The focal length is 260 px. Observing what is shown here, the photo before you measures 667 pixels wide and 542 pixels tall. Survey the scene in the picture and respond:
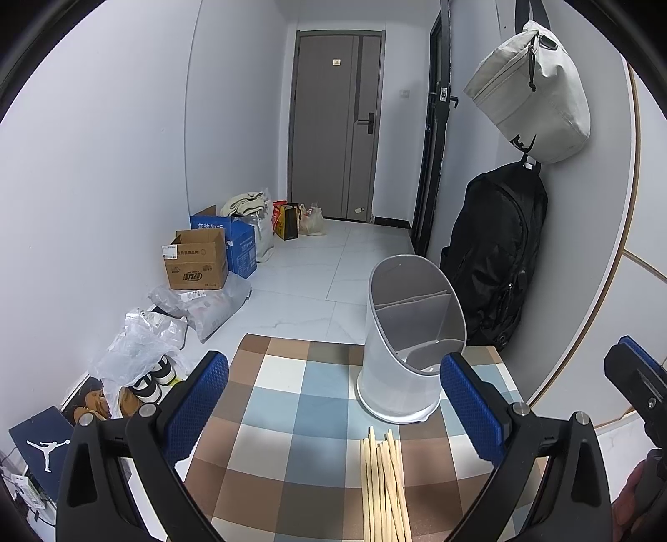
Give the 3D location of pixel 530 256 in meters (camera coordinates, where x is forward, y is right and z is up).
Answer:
(0.373, 0.368, 0.051)

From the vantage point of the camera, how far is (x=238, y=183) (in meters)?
1.63

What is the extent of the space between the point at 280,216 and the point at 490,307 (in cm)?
169.2

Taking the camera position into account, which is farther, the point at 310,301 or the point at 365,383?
the point at 310,301

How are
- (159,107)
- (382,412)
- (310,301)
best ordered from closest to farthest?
1. (382,412)
2. (159,107)
3. (310,301)

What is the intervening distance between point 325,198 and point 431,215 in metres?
1.73

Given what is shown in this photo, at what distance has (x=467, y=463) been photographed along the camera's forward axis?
8.53 inches

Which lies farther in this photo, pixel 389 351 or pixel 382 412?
pixel 382 412

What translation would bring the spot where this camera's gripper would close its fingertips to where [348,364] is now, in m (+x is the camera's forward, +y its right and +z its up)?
(0.240, 0.024, -0.085)

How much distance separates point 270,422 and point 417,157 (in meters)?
2.43

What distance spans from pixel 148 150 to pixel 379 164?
1.98 meters

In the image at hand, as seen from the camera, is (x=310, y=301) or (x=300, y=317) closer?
(x=300, y=317)

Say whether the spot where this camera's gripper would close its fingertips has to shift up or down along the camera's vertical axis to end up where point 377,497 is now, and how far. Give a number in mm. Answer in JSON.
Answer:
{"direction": "down", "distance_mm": 184}

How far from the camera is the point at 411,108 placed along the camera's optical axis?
73.60 inches

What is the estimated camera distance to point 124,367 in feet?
1.89

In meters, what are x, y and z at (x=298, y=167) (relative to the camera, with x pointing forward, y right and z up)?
(2.360, -0.339, 1.164)

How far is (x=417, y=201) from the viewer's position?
7.001ft

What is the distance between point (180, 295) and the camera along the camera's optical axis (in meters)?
0.97

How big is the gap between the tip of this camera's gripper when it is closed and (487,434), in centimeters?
8.7

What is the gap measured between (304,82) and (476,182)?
90.12 inches

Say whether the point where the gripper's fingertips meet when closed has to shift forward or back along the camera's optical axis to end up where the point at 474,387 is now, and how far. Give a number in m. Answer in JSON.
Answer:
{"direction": "back", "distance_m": 0.054}

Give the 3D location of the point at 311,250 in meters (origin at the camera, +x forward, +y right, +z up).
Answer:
(1.800, -0.152, 0.236)

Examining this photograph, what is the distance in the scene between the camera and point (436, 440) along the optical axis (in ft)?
0.83

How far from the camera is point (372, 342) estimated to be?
9.90 inches

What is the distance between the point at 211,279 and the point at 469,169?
3.833 ft

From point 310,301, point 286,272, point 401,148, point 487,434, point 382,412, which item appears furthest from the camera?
point 401,148

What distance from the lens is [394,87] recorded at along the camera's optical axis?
1.79m
